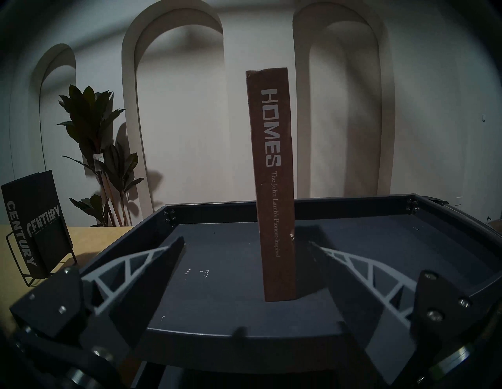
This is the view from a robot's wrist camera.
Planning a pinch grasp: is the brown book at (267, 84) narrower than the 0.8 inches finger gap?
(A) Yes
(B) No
B
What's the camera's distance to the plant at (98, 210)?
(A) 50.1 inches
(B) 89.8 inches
A
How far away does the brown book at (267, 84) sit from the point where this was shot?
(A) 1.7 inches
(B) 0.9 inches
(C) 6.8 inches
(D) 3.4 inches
C
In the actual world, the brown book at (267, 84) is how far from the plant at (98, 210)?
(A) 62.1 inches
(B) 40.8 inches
A
